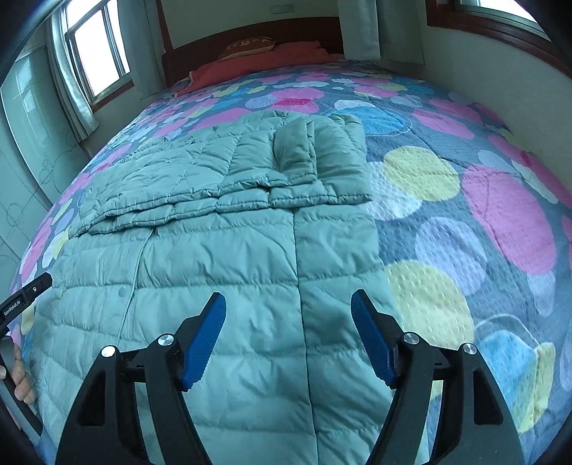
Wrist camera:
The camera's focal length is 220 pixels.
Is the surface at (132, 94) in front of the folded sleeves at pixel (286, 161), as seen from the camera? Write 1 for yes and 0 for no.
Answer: 0
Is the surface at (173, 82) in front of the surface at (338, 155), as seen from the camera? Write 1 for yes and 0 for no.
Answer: 0
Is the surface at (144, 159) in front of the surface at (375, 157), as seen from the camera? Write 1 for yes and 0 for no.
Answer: 0
